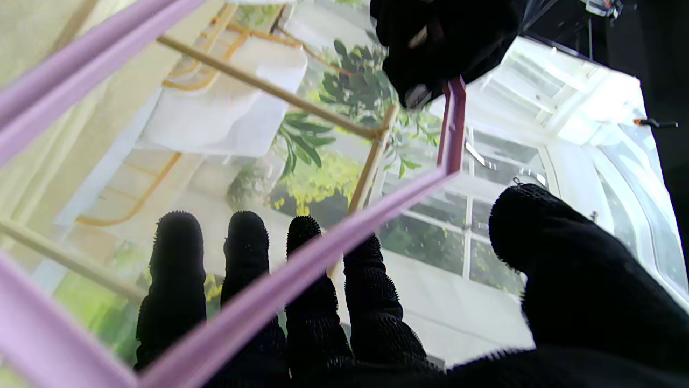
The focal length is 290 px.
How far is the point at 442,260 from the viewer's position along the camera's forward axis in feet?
1.755

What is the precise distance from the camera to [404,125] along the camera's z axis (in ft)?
2.209

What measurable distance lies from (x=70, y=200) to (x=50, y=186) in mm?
62

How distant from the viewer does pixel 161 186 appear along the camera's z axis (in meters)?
0.488

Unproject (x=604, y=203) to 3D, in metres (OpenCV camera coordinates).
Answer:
(0.588, 0.017, 0.629)

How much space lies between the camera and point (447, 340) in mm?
480

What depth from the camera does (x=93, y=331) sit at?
0.399 metres

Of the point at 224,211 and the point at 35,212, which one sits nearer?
the point at 35,212

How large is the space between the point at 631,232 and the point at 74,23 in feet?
3.171

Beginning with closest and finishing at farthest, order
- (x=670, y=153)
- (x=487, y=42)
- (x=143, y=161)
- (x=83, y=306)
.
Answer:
(x=487, y=42), (x=83, y=306), (x=143, y=161), (x=670, y=153)

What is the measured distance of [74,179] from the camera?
396 millimetres

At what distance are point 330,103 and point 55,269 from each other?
1.764 ft

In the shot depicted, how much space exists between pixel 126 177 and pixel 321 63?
431 mm

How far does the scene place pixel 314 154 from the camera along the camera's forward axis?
0.574 m

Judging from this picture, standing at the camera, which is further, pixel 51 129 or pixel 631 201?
pixel 631 201

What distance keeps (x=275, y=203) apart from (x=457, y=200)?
361mm

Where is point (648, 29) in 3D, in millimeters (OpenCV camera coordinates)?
(2358, -1236, 2139)

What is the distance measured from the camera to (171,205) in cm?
48.2

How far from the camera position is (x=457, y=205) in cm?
59.1

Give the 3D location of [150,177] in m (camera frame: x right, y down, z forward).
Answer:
(-0.304, -0.030, 0.488)

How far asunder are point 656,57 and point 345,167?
287.5 cm

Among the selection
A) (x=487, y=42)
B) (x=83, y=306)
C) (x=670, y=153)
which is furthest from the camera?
(x=670, y=153)

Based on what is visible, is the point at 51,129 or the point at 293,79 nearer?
the point at 51,129
